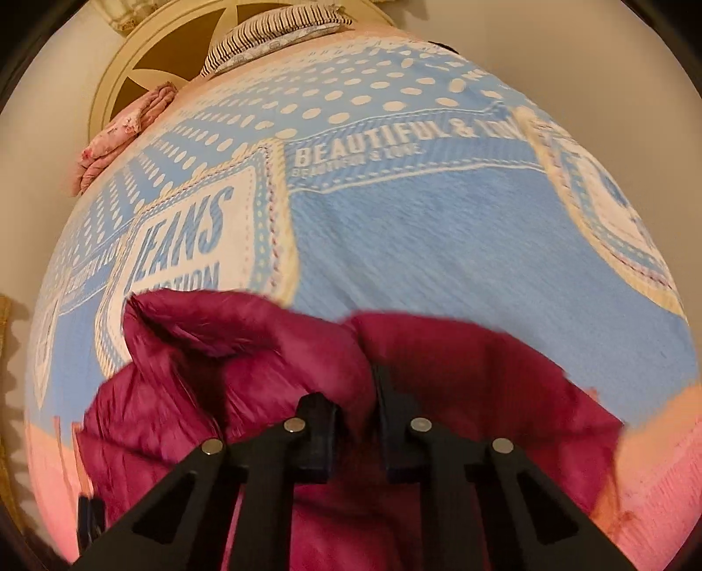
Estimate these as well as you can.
**What's the distance from my viewpoint to the spot at column 461, row 272? Tell me briefly.**
It's roughly 0.183 meters from the lens.

**i need the depth for the spot at column 332, row 410
Tell me briefly.**
Looks like 0.085 meters.

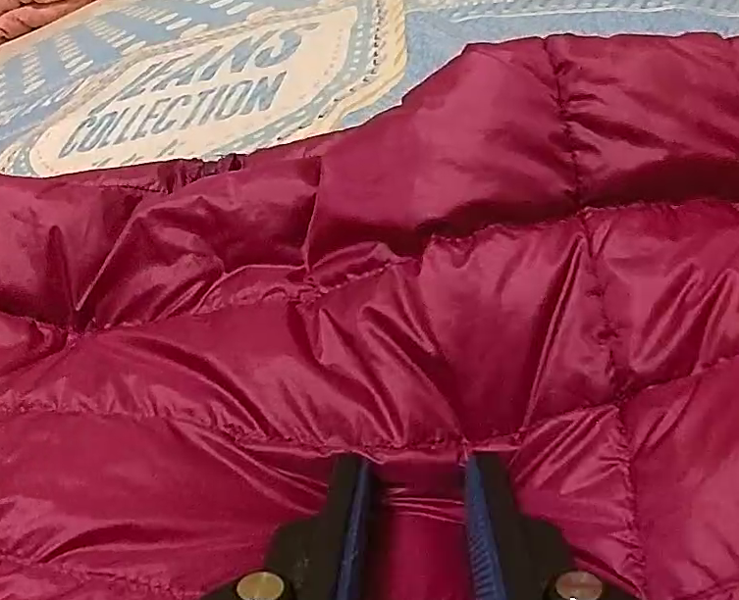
**What's the distance from my viewpoint to the spot at column 422, row 14? Tell me briefly.**
It's roughly 0.395 meters from the lens.

**i need the depth for the spot at column 6, row 208
Tell me briefly.**
Looks like 0.181 meters.

